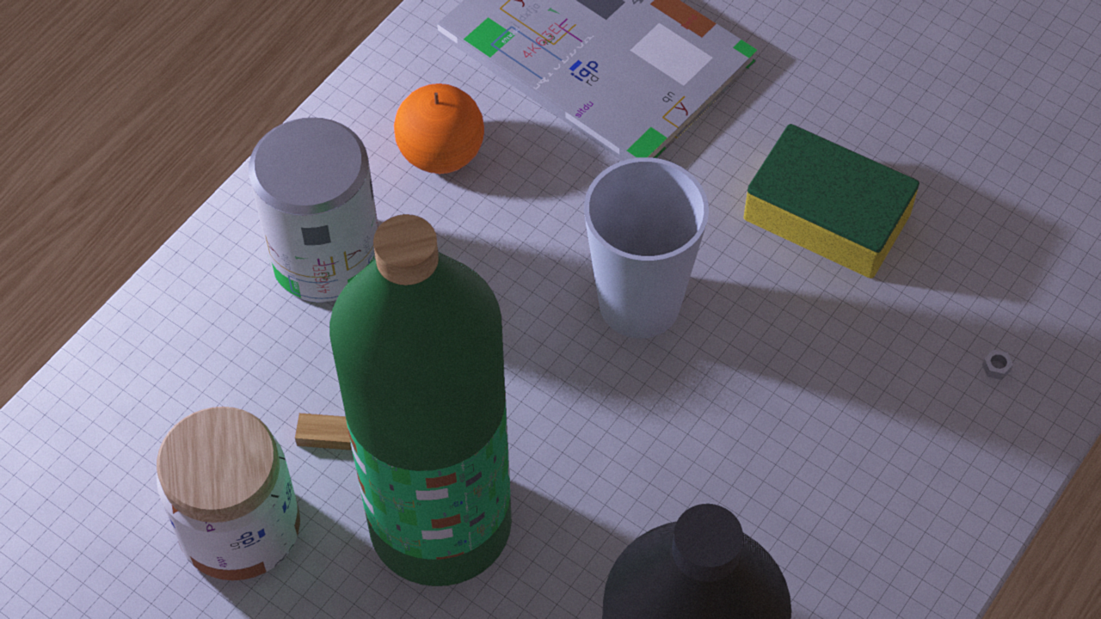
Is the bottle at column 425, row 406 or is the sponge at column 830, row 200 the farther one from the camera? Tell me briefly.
The sponge lies farther out.
